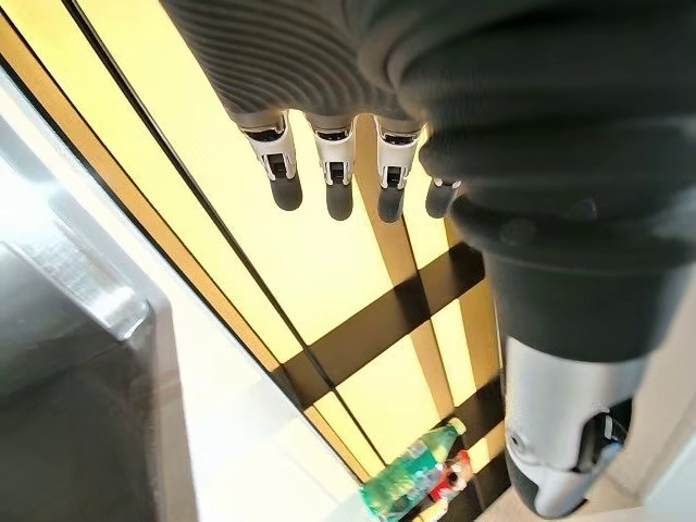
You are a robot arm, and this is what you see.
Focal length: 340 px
Question: Work out how far the spot at (x=409, y=494) is from the camera's viewpoint.
[A] 1161 mm
[B] 653 mm
Answer: B

Question: How far from the spot at (x=337, y=170) is the spot at (x=23, y=473)?
[A] 118 mm
[B] 281 mm
[C] 182 mm
Answer: B

Question: Relative to the spot at (x=23, y=473), how far back does the spot at (x=161, y=320) sit?
[A] 48 mm
[B] 117 mm
[C] 75 mm
Answer: C

Question: Say the depth of the spot at (x=337, y=170).
[A] 168 mm
[B] 714 mm
[C] 347 mm
[D] 1470 mm
Answer: A

Question: Give the depth of the spot at (x=538, y=149) relative to the camera.
[A] 54 mm
[B] 95 mm
Answer: A

Question: Along the viewing direction, how far away is the spot at (x=650, y=335)?
[A] 64 mm
[B] 39 mm
Answer: A

